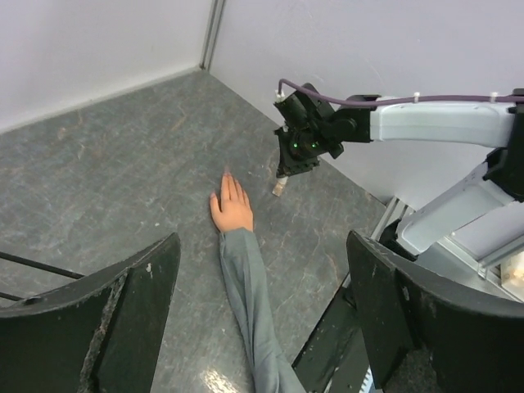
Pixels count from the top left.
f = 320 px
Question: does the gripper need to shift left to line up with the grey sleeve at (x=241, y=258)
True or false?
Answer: True.

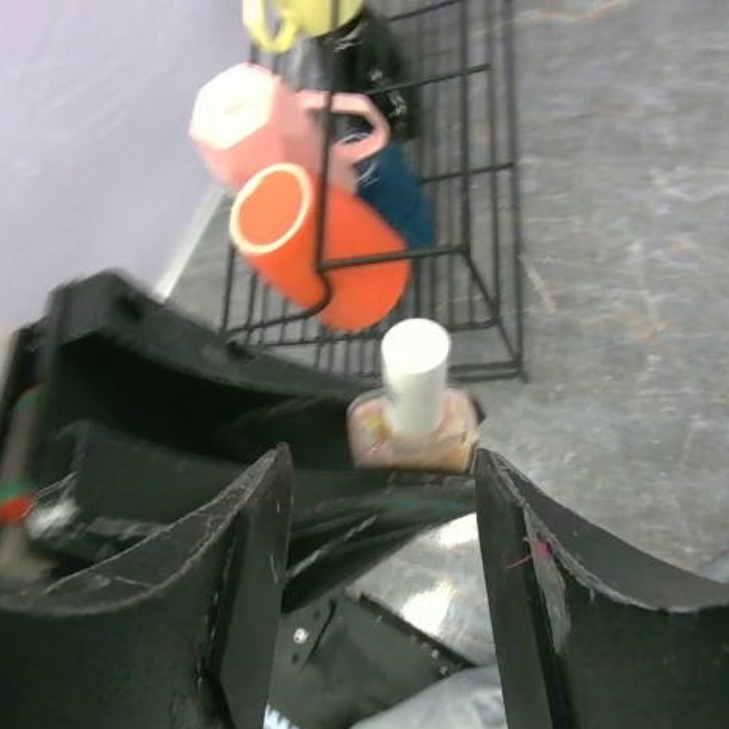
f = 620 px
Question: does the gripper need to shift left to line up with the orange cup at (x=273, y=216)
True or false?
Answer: True.

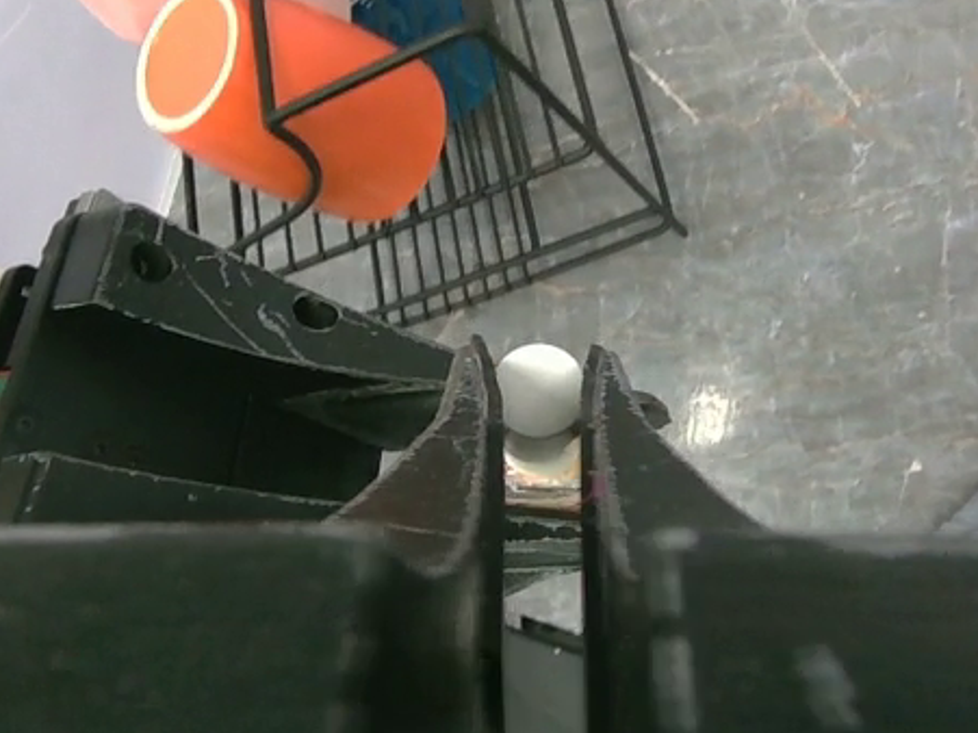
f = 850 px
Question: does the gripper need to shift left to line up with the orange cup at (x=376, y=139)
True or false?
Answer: True.

